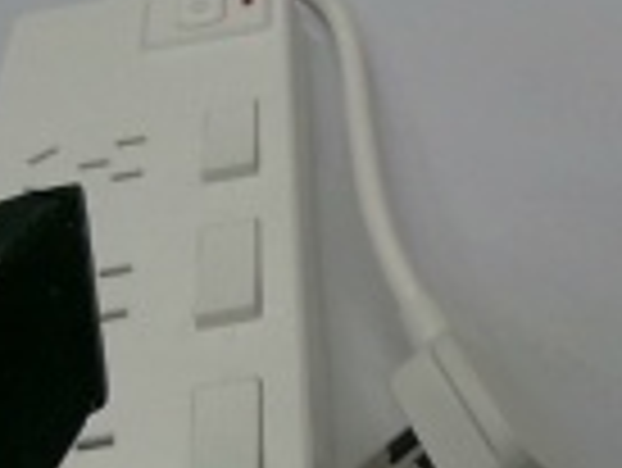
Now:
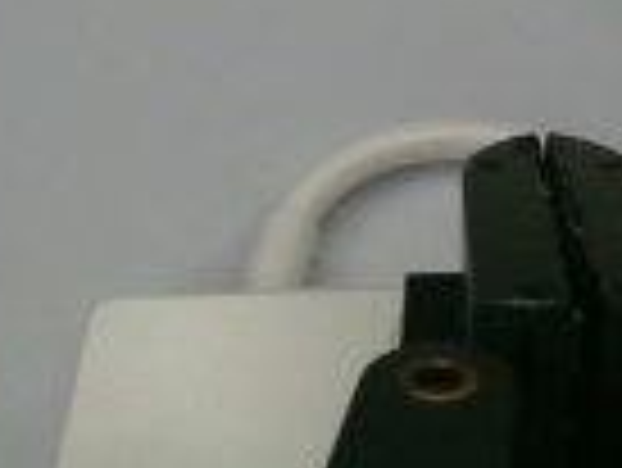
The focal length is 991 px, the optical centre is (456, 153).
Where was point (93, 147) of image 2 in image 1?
[16, 6]
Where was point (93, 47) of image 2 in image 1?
out of view
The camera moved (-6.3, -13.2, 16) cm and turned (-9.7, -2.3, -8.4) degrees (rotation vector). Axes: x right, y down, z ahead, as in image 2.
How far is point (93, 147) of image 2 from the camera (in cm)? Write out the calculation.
In image 1: (16, 6)
Lens distortion: small
Without the rotation = (16, 6) rotated by (9.7, 2.3, 8.4) degrees = (83, -230)
Parallax in y = -230 - 147 = -377 px
Pixels from centre = -230 - 153 = -383 px
Depth = (focal length * move down - pixels from centre * move ahead) / parallax = (991 * (-13.2) - (-383) * 16) / (-377) = (-13081.2 - (-6128)) / (-377) = -6953.2 / (-377) = 18.4 cm
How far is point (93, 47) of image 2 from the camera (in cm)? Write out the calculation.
In image 1: out of view, so can't triangulate
Depth by eye ~ 19.8 cm
